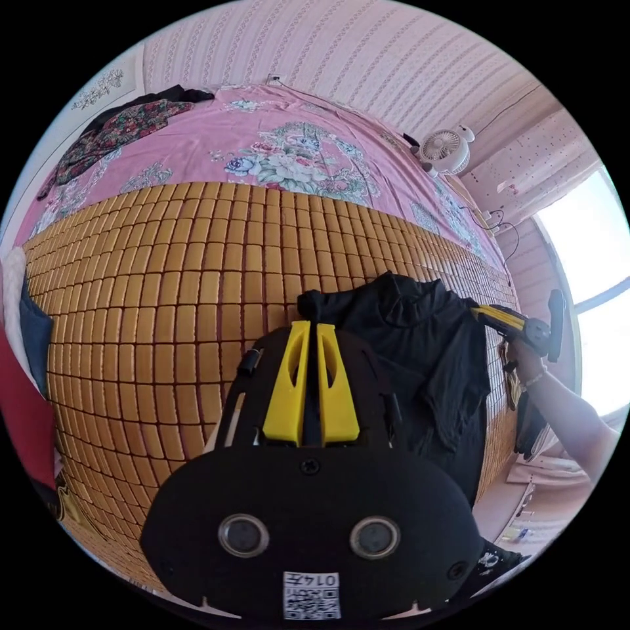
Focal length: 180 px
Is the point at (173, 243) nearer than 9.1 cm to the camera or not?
no
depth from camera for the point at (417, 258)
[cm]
I'd estimate 33.9 cm.
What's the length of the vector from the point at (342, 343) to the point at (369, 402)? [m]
Approximately 0.038 m.
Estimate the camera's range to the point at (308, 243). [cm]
Estimated at 25.5 cm.
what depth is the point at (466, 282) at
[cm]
Roughly 41.4 cm.
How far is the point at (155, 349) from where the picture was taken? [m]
I'd say 0.154 m.
